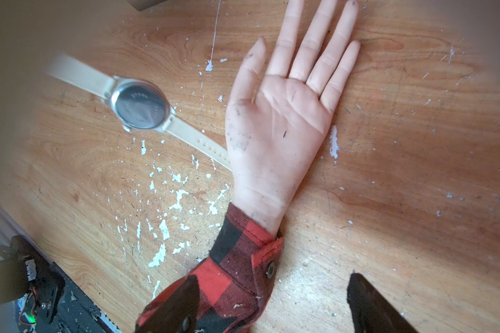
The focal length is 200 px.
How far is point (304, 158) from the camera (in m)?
0.165
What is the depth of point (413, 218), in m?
0.153
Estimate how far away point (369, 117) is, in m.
0.170
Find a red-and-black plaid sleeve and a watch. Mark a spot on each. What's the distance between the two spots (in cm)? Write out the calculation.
Red-and-black plaid sleeve: at (235, 275), depth ≈ 15.1 cm
Watch: at (137, 100), depth ≈ 12.7 cm
Gap in the image plane ≈ 13.0 cm
Depth gap = 15.1 - 12.7 = 2.4 cm
Total distance = sqrt(gap in the image plane^2 + depth gap^2) = sqrt(13.0^2 + 2.4^2) = 13.2 cm
